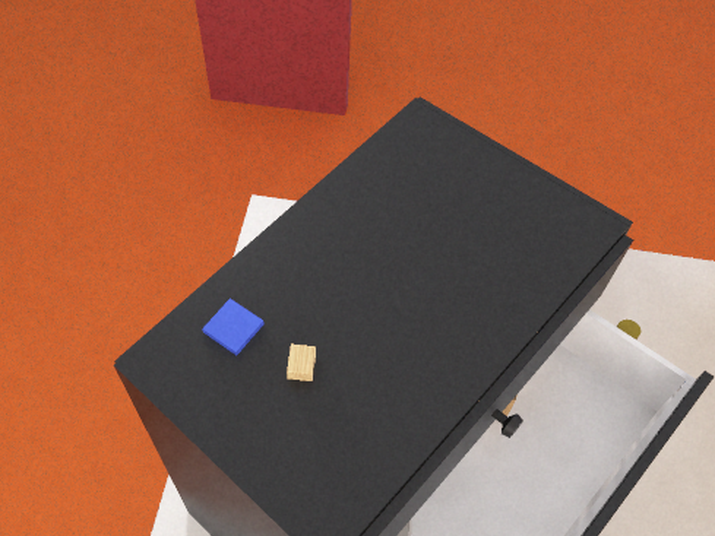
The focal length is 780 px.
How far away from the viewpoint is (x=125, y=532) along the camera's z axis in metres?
1.962

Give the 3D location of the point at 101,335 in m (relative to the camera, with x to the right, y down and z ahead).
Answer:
(-0.758, 0.201, 2.260)

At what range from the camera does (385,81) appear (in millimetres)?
2861

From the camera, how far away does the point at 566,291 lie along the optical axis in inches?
34.11

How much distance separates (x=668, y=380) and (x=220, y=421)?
579 mm

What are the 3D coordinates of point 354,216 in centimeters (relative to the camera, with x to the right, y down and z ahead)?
(-0.4, -5.9, 90.9)

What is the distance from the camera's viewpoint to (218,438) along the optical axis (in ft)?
2.488

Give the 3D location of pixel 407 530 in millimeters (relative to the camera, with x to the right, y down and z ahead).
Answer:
(58, 313, 951)

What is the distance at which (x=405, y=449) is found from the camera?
0.763 m

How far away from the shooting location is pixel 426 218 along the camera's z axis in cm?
91.2

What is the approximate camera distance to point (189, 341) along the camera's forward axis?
2.670ft

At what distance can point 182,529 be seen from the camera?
1242mm

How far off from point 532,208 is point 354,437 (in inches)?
13.61

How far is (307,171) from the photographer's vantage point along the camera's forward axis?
2623 millimetres
